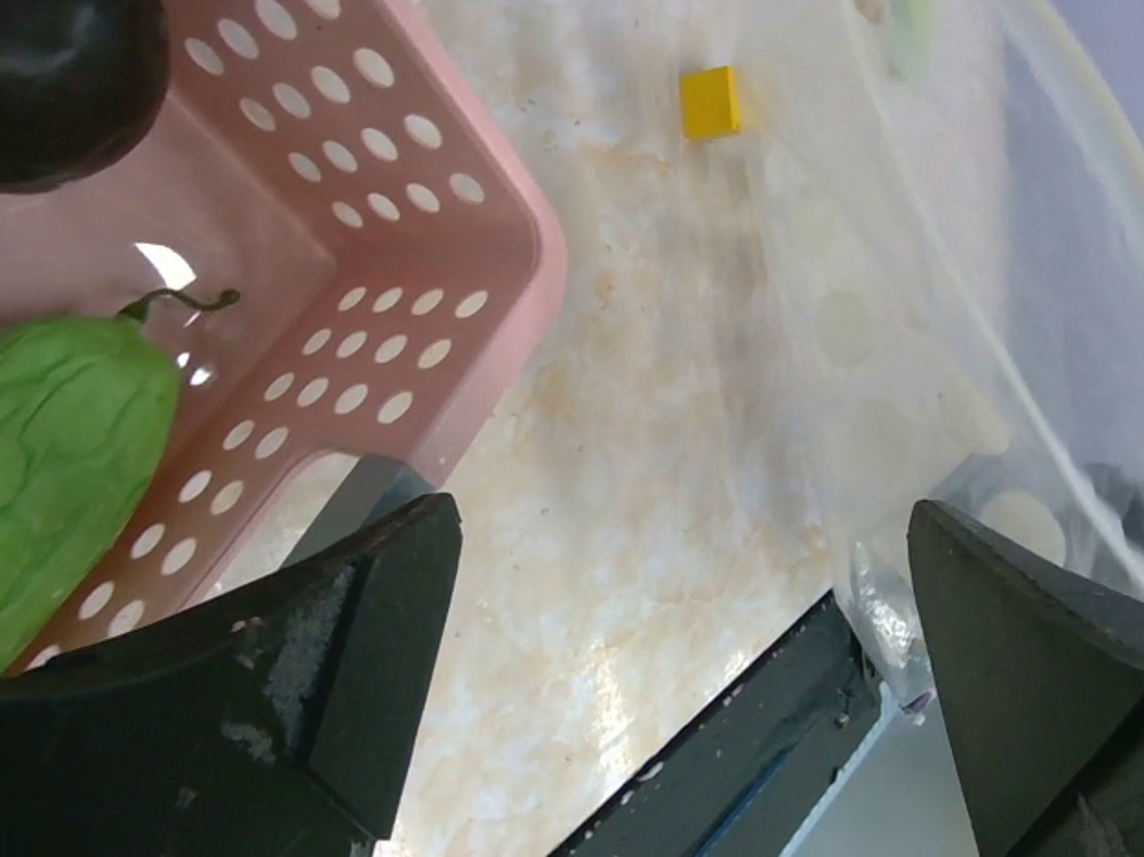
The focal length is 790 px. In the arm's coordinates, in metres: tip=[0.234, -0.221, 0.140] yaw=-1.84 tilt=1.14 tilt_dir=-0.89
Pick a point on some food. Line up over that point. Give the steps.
Food: at (17, 475)
Where the gripper would land: (338, 473)
Offset right in the picture: about -0.082 m
Offset up in the picture: about 0.010 m
Picture right, in the arm's axes = (cos(yaw), sin(yaw)) = (cos(-1.84), sin(-1.84)) = (-0.266, -0.964)
Picture up, in the arm's axes = (-sin(yaw), cos(yaw)) = (0.964, -0.266)
Move = offset right * picture right + offset up * picture up = -0.082 * (-0.266, -0.964) + 0.010 * (0.964, -0.266) = (0.031, 0.076) m
New position = tip + move = (0.234, -0.221) + (0.031, 0.076) = (0.265, -0.145) m
Length of the move = sqrt(0.031^2 + 0.076^2) = 0.082 m
Lined up to begin with (within 0.02 m)? 0.082 >= 0.02, so no
